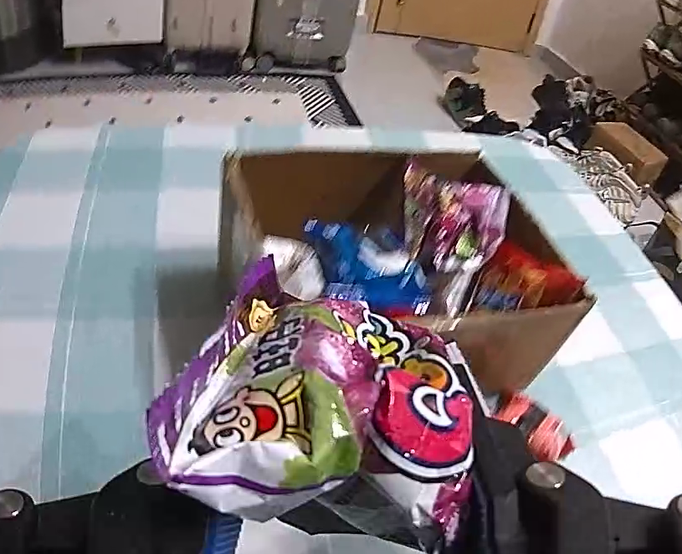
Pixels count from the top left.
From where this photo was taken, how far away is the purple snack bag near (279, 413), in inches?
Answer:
2.9 in.
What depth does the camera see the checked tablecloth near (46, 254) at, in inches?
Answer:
16.8 in.
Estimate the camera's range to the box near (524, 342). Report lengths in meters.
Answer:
0.346 m.
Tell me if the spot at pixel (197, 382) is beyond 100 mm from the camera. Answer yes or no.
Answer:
No.
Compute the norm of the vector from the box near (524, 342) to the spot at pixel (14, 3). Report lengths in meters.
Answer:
2.031 m.
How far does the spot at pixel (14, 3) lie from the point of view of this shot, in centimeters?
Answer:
143.9 cm.
